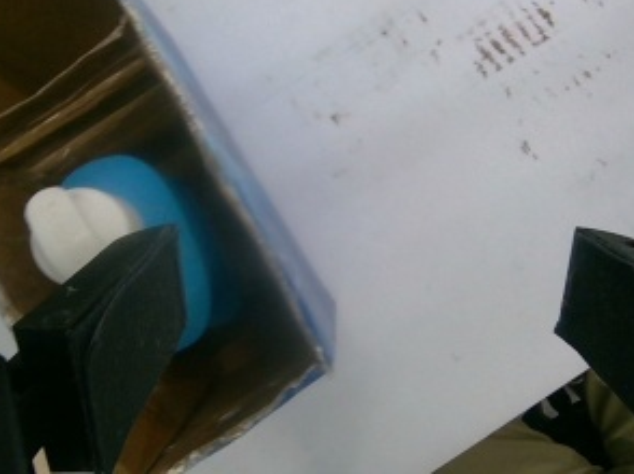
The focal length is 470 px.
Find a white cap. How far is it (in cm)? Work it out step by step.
Location: (76, 218)
Opposite edges: (33, 249), (109, 196)
Apparent size = √((109 - 33)² + (249 - 196)²) = 93 px
Actual size ≈ 2.8 cm
Distance = focal length × actual size / apparent size = 470 × 2.8 / 93 = 14.2 cm
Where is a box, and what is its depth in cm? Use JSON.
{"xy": [29, 78], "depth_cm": 31.4}
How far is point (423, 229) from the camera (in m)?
0.347
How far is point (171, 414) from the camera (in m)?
0.239
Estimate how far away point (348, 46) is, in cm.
35.3
